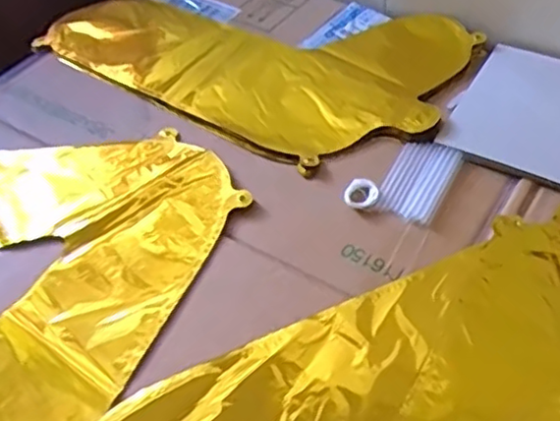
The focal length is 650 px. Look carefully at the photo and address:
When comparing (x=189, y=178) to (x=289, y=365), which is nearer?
(x=289, y=365)

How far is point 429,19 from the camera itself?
2.190 ft

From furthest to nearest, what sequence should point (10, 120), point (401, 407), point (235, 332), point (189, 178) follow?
1. point (10, 120)
2. point (189, 178)
3. point (235, 332)
4. point (401, 407)

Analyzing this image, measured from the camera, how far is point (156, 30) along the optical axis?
26.75 inches

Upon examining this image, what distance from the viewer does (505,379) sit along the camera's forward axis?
1.309 feet

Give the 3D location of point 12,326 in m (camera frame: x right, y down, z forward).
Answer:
(-0.176, 0.077, 0.475)

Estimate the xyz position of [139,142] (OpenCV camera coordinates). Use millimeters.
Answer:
(-117, -59, 576)

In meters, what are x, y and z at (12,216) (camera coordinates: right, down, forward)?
(-0.205, 0.004, 0.548)

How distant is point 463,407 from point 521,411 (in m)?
0.036

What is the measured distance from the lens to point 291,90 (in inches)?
23.62

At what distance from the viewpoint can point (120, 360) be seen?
44.7 centimetres

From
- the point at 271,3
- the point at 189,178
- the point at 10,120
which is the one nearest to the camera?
the point at 189,178

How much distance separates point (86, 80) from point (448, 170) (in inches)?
13.95

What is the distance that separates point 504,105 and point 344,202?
0.193 metres

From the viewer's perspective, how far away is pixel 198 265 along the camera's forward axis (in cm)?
49.2

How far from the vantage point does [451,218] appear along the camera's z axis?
0.492 metres

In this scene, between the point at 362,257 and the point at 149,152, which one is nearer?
the point at 362,257

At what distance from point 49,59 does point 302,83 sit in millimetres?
264

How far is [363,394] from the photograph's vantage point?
16.17 inches

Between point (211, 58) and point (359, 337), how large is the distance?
0.337 metres

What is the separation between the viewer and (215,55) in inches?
25.57

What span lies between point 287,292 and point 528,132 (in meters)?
0.276

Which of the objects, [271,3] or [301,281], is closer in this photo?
[301,281]
